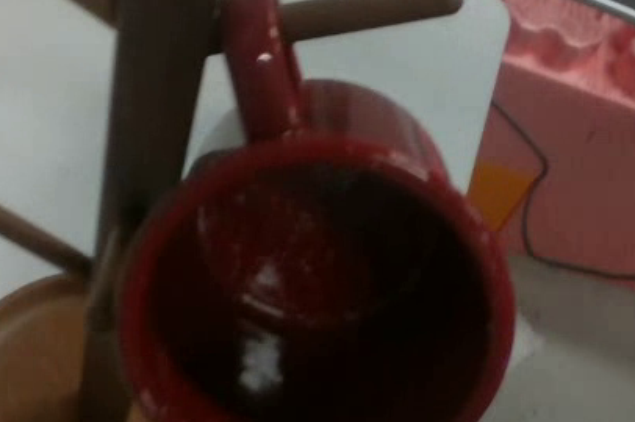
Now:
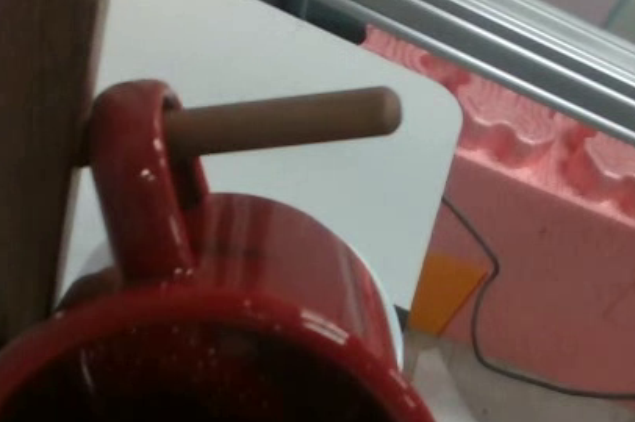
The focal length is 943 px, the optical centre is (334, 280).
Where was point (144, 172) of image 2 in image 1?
[263, 56]
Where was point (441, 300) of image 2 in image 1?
[492, 207]
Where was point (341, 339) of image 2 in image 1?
[423, 177]
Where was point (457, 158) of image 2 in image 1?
[505, 65]
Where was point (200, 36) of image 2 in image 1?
out of view
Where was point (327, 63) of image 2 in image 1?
out of view
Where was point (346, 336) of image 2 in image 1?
[427, 174]
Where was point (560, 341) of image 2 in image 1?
[609, 243]
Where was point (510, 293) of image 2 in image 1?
[559, 197]
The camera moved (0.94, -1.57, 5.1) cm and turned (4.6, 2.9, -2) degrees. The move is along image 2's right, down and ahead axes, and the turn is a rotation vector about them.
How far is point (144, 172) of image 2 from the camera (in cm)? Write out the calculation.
In image 1: (263, 56)
Lens distortion: small
Corrected for the turn = (263, 56) rotated by (-4.6, -2.9, 2) degrees = (223, 131)
Disparity in x = 223 − 144 = 79 px
Pixels from centre = 223 − 334 = -111 px
Depth = (focal length × move right − pixels from centre × move ahead) ÷ disparity = (943 × 0.94 − (-111) × 5.1) ÷ 79 = (886.42 − (-566.1)) ÷ 79 = 1452.52 ÷ 79 = 18.4 cm
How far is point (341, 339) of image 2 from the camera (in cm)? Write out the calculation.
In image 1: (423, 177)
Lens distortion: small
Corrected for the turn = (423, 177) rotated by (-4.6, -2.9, 2) degrees = (377, 256)
Disparity in y = 256 − 339 = -83 px
Pixels from centre = 256 − 280 = -24 px
Depth = (focal length × move down − pixels from centre × move ahead) ÷ disparity = (943 × (-1.57) − (-24) × 5.1) ÷ (-83) = (-1480.51 − (-122.4)) ÷ (-83) = -1358.11 ÷ (-83) = 16.4 cm
